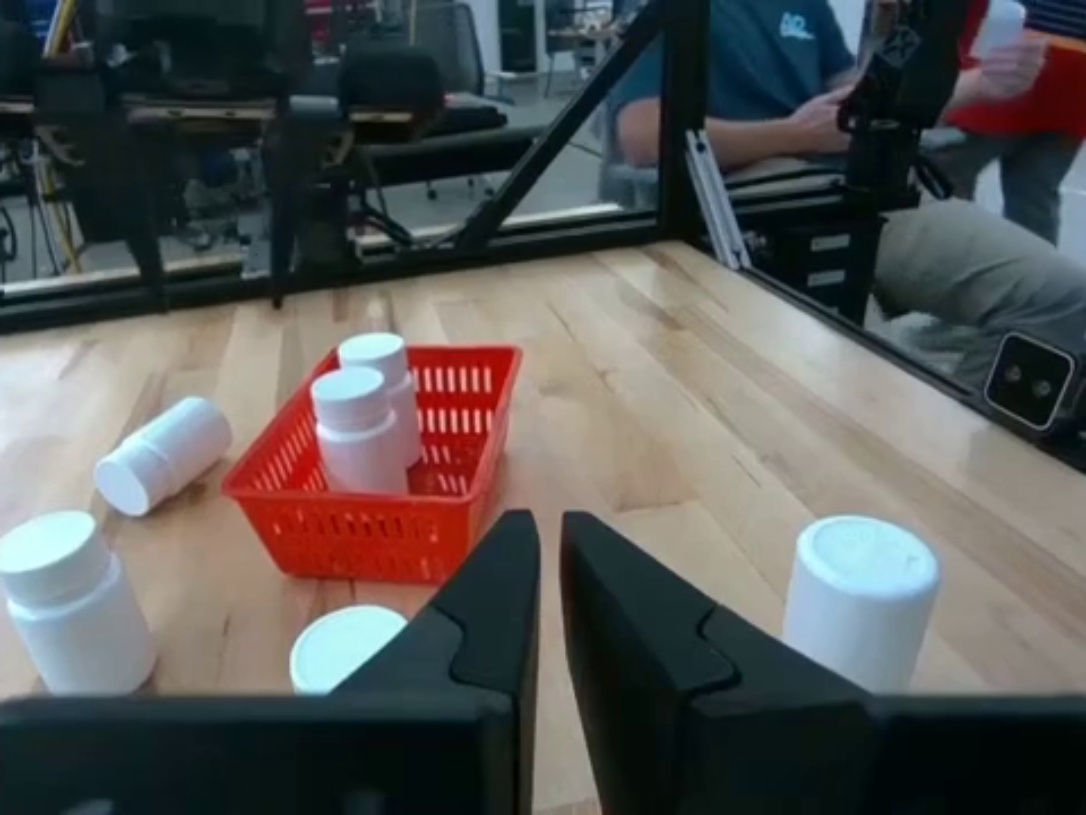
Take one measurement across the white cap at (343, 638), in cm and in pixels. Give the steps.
Actual span ≈ 3.2 cm
Edge pixels: (292, 682), (380, 608)
Span in the image = √((380 - 292)² + (682 - 608)²) = 115 px
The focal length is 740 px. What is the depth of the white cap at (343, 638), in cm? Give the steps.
Depth = focal length × actual span / span in the image = 740 × 3.2 / 115 = 20.6 cm
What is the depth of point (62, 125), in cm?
25.4
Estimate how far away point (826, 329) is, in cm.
55.6
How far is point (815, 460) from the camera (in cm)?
41.1
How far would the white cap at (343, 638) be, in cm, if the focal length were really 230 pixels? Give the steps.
Depth = focal length × actual span / span in the image = 230 × 3.2 / 115 = 6.4 cm
